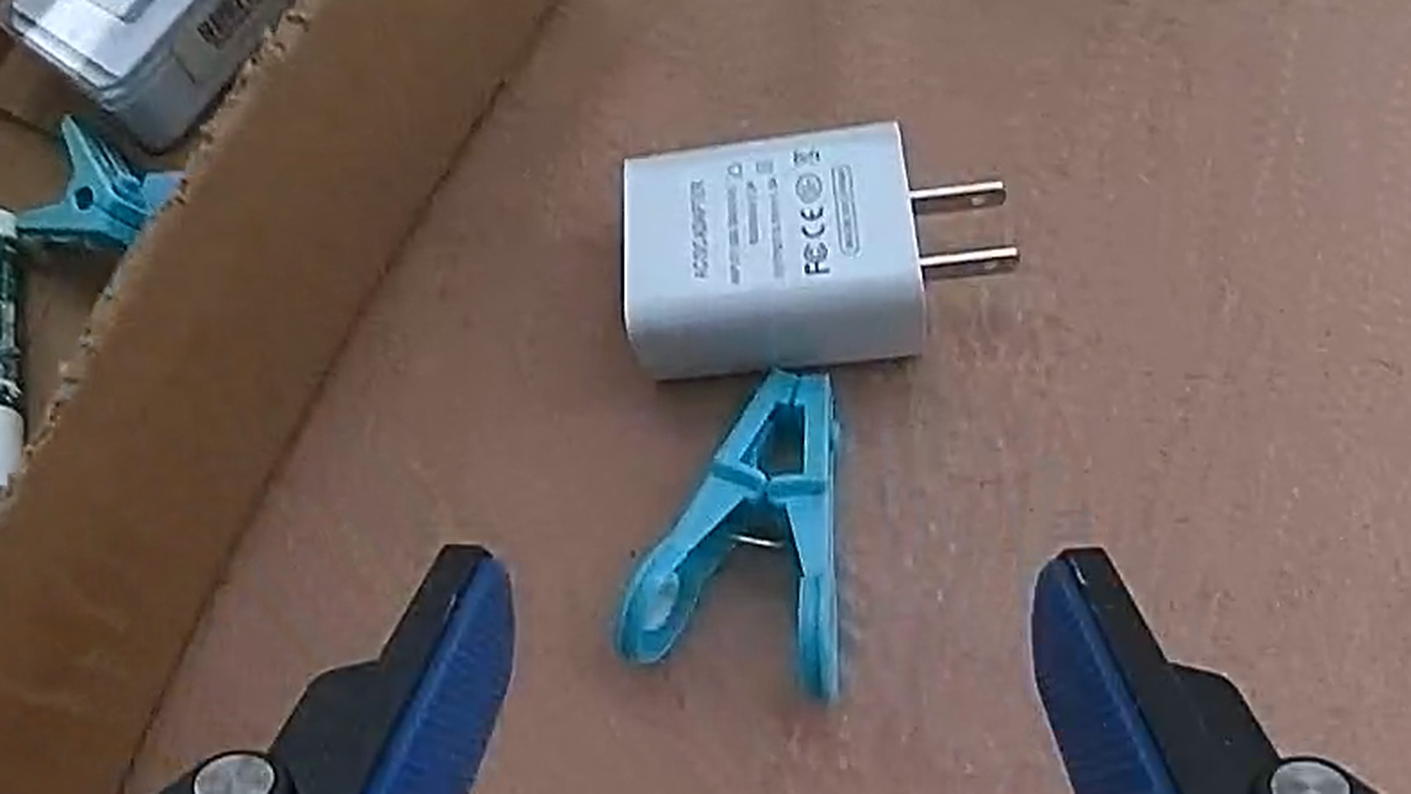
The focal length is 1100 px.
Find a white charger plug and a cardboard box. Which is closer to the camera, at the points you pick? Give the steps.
White charger plug: pixel (778, 248), depth ≈ 17.2 cm
Cardboard box: pixel (173, 386), depth ≈ 14.8 cm
Depths: 14.8 < 17.2
Closer to the camera: cardboard box
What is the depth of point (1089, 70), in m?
0.209
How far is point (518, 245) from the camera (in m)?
0.205
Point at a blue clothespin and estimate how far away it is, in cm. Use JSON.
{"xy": [748, 498], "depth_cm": 16.4}
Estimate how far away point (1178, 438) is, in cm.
17.3
